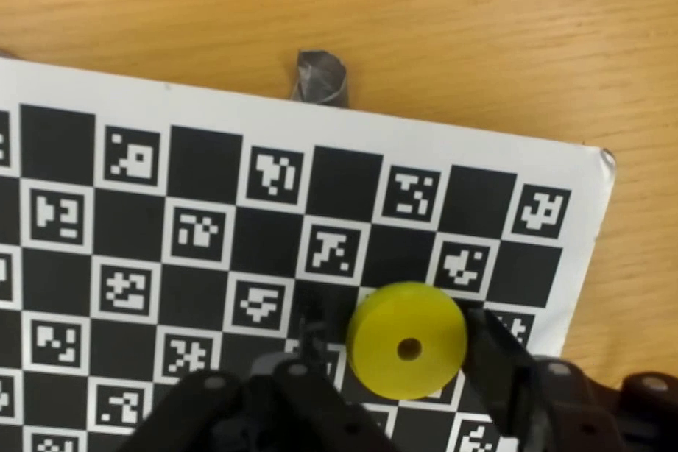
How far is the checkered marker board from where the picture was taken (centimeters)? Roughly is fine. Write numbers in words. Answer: sixteen centimetres
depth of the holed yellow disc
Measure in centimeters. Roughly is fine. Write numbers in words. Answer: seventeen centimetres
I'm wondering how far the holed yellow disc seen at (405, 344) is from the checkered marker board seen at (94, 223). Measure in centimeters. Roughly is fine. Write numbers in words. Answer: ten centimetres
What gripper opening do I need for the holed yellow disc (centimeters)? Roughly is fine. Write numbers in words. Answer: four centimetres
